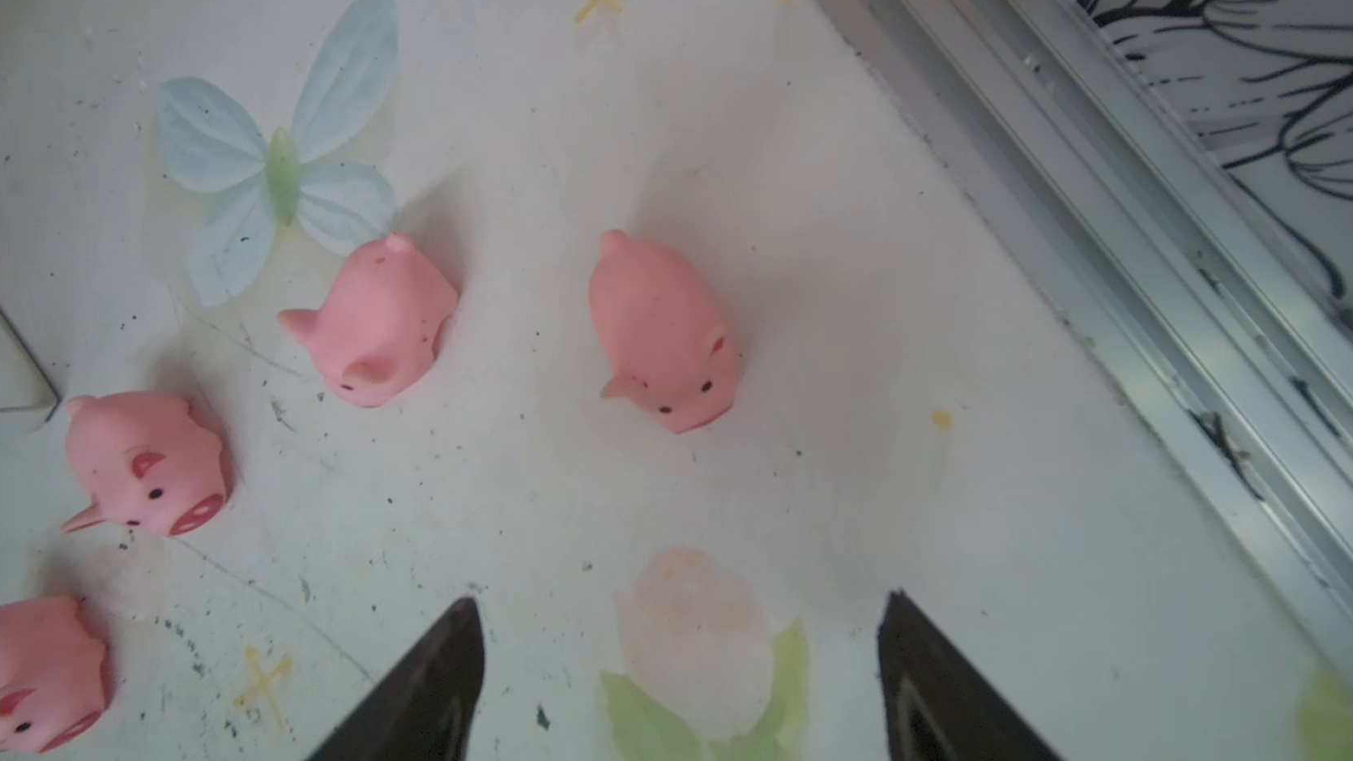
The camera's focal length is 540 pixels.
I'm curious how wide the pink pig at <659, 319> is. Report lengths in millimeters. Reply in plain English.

For the pink pig at <659, 319>, the width is 31 mm.

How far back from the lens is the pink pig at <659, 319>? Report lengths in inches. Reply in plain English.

In this image, the depth of the pink pig at <659, 319> is roughly 5.0 in.

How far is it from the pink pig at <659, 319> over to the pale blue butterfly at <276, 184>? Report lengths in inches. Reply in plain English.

From the pink pig at <659, 319> to the pale blue butterfly at <276, 184> it is 6.0 in.

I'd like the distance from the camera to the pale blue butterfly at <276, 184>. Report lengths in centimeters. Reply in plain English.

In this image, the depth of the pale blue butterfly at <276, 184> is roughly 18.6 cm.

